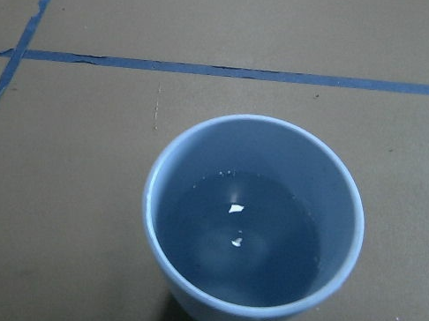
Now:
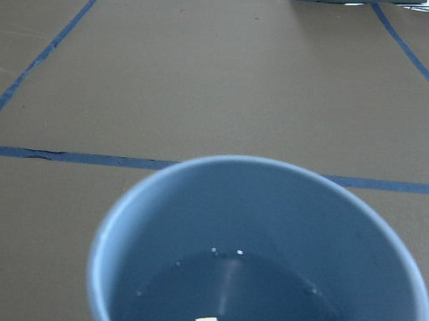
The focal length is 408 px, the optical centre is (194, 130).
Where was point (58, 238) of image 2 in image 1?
[110, 136]
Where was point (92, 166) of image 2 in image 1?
[131, 70]
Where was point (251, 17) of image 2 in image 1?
out of view
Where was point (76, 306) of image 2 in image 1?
[130, 188]
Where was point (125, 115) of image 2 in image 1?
[156, 16]
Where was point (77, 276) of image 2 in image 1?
[128, 166]
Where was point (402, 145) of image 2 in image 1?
[417, 44]
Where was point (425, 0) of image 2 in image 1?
out of view
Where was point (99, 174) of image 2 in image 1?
[137, 78]
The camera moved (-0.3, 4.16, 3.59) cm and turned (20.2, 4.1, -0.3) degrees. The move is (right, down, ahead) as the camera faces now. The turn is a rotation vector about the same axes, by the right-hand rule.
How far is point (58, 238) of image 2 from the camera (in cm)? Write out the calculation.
Same point in image 1: (110, 136)
Lens distortion: small
Corrected for the turn = (110, 136) rotated by (-20.2, -4.1, 0.3) degrees = (71, 288)
Shift in y = 288 - 238 = 50 px
Pixels from centre = 288 - 130 = 158 px
Depth = (focal length · move down - pixels from centre · move ahead) / shift = (408 · 4.16 - 158 · 3.59) / 50 = (1697.28 - 567.22) / 50 = 1130.06 / 50 = 22.6 cm
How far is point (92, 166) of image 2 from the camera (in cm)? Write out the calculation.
Same point in image 1: (131, 70)
Lens distortion: small
Corrected for the turn = (131, 70) rotated by (-20.2, -4.1, 0.3) degrees = (100, 215)
Shift in y = 215 - 166 = 49 px
Pixels from centre = 215 - 130 = 85 px
Depth = (focal length · move down - pixels from centre · move ahead) / shift = (408 · 4.16 - 85 · 3.59) / 49 = (1697.28 - 305.15) / 49 = 1392.13 / 49 = 28.4 cm
